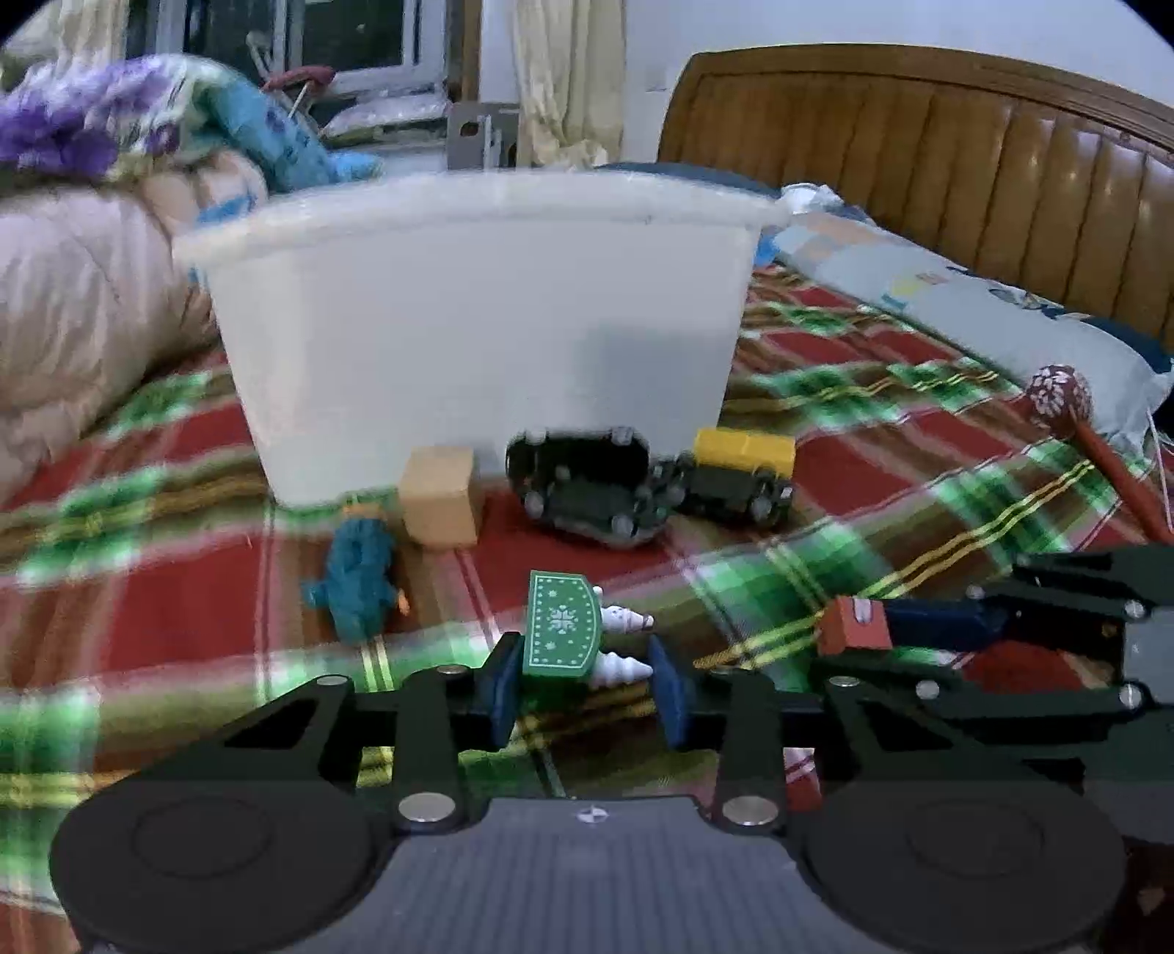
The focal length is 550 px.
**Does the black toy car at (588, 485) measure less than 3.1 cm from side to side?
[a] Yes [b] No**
b

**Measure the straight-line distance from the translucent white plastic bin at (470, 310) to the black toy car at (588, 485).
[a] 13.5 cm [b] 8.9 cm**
b

